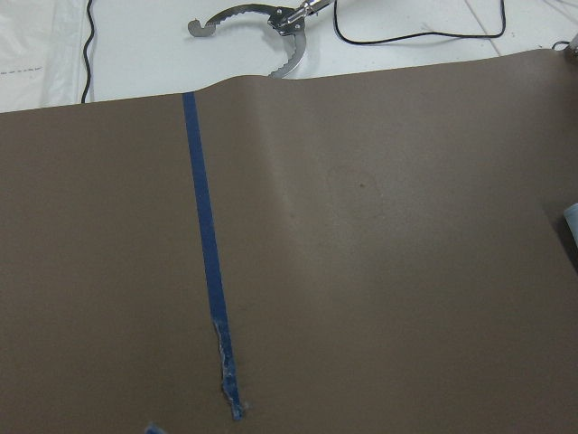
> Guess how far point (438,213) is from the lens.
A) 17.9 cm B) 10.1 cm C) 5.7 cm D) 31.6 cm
D)
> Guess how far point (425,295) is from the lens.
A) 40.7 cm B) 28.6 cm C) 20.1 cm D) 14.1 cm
B)
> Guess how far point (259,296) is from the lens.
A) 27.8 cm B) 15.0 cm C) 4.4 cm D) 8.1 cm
A)
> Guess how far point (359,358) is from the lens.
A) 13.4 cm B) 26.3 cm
B)
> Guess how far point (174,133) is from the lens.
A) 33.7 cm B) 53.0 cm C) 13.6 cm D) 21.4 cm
A)
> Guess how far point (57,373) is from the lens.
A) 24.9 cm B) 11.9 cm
A)
